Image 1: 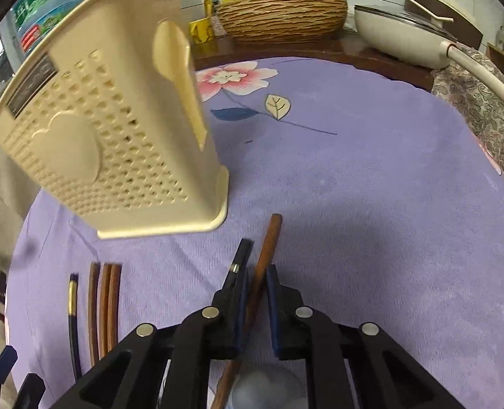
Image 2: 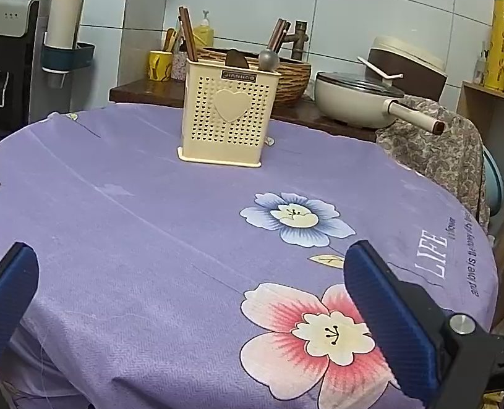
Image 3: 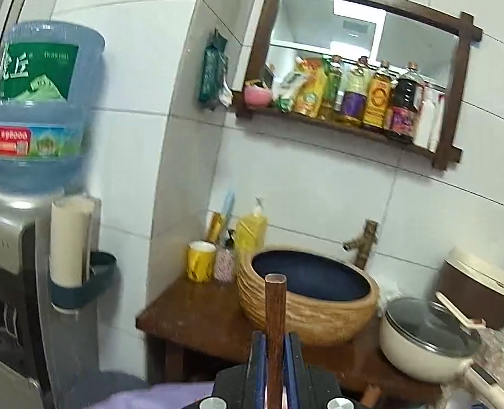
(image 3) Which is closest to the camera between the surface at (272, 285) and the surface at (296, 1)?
The surface at (272, 285) is nearer.
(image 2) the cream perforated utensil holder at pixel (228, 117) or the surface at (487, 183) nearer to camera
It's the cream perforated utensil holder at pixel (228, 117).
